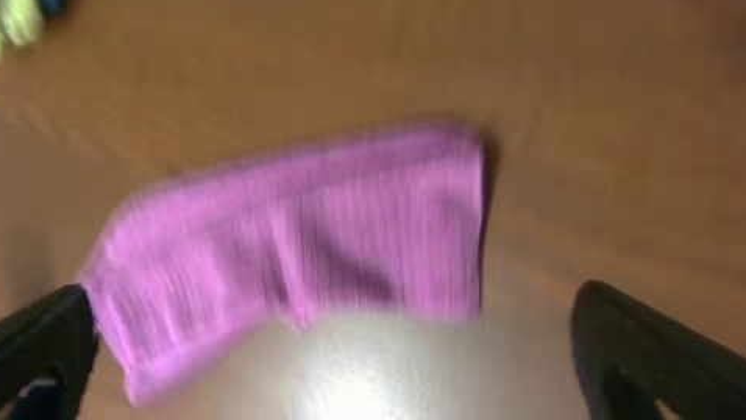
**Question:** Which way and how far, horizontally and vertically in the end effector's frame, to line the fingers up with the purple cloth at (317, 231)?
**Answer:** 0.006 meters left / 0.119 meters down

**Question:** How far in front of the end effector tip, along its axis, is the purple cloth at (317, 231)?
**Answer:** approximately 0.198 meters

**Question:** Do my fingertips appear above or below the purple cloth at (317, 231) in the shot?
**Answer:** below

